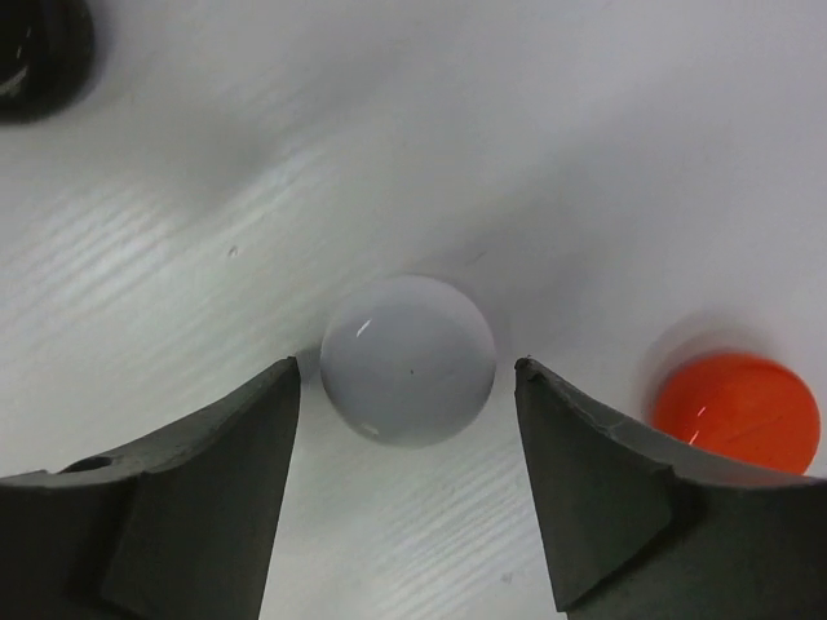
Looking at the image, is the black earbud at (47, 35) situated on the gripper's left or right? left
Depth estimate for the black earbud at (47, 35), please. approximately 5 inches
